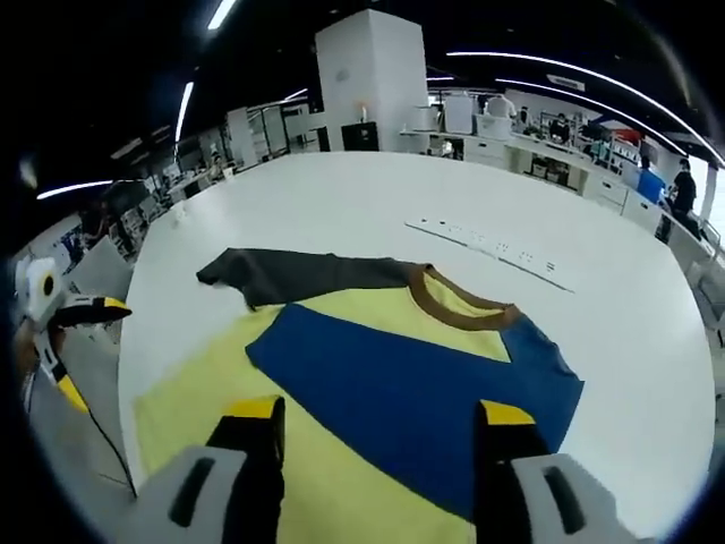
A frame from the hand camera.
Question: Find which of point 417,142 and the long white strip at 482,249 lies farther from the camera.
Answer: point 417,142

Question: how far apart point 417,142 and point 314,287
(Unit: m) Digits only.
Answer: 2.909

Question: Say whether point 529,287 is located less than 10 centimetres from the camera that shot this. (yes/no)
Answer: no

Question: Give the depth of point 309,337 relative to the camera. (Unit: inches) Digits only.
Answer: 9.3

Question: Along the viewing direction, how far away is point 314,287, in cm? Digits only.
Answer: 29.8

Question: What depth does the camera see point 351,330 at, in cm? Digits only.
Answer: 23.8

